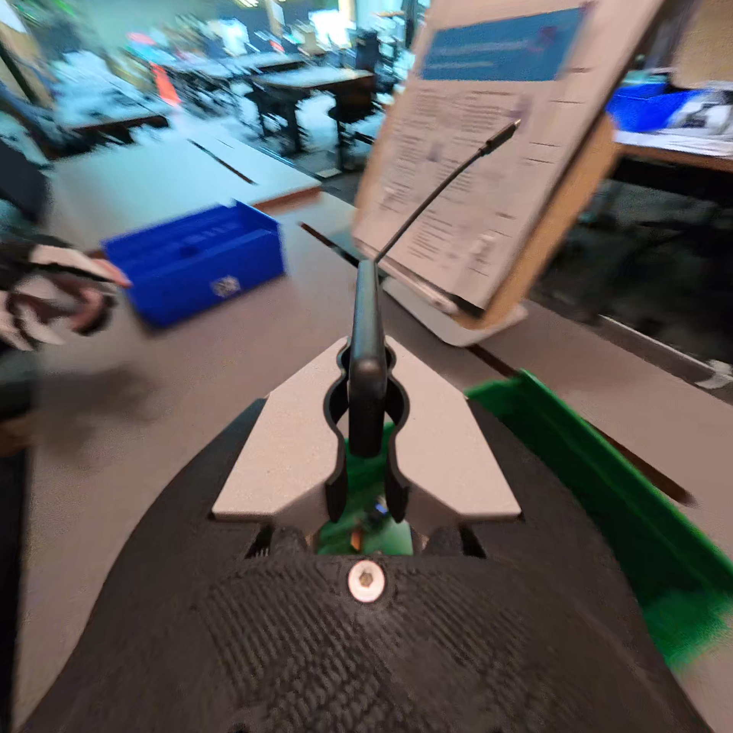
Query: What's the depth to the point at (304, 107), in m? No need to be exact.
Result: Maybe 4.82 metres.
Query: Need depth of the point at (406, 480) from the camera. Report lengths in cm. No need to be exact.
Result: Somewhere near 7 centimetres.
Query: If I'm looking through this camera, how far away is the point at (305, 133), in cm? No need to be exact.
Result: The camera is 426 centimetres from the point at (305, 133).
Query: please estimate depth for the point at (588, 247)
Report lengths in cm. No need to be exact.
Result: It's 200 centimetres away.
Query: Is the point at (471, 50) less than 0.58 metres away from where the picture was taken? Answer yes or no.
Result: yes
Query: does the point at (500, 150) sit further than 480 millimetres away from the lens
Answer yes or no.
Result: no
